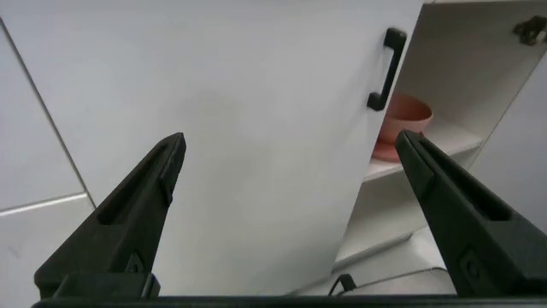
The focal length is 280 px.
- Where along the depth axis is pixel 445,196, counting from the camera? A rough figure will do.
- 4 inches.
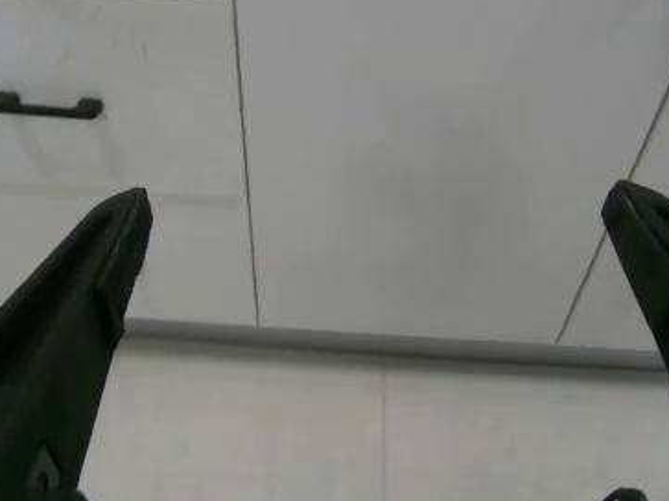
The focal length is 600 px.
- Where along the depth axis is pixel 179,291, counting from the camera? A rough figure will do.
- 30 inches.
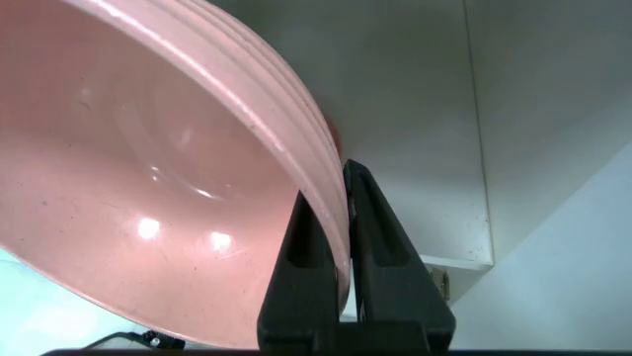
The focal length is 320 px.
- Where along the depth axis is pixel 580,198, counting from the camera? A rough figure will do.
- 7 inches.
